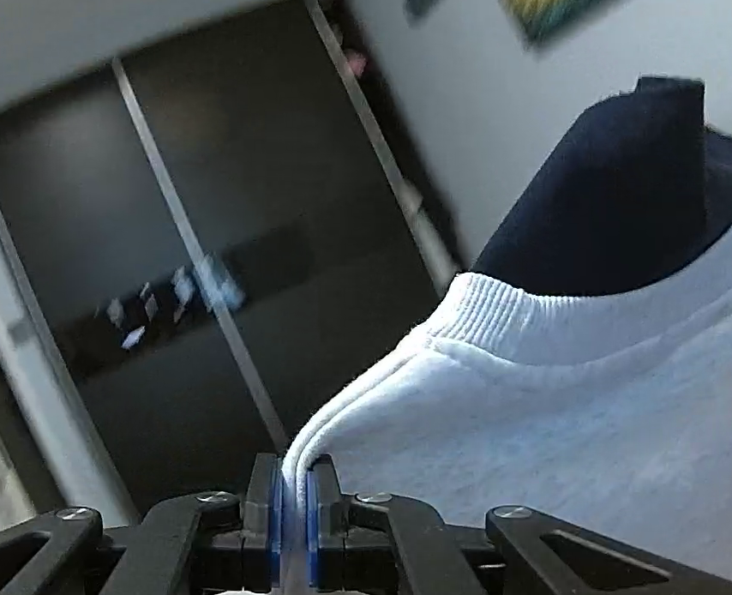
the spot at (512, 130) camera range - 7 feet
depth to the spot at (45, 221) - 8 feet
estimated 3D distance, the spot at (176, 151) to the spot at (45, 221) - 2 feet
